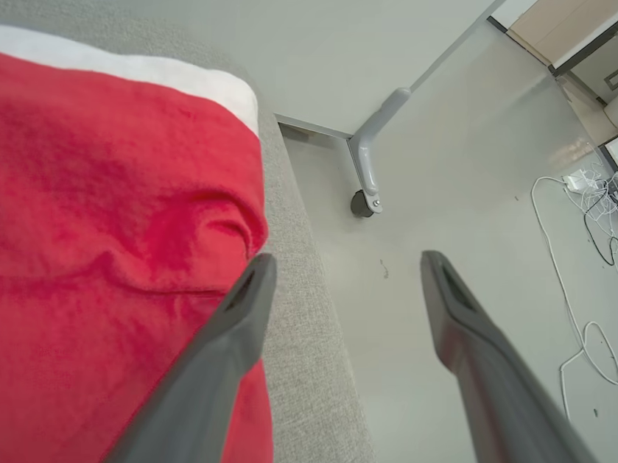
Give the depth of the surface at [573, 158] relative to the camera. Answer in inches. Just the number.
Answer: 86.8
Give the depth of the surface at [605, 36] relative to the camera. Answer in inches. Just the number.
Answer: 99.4
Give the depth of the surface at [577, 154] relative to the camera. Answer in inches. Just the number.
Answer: 90.3
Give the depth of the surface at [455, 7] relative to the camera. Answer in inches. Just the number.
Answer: 23.4
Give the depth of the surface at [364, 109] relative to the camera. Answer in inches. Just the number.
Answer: 30.9
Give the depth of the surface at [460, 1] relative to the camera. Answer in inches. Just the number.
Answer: 23.1
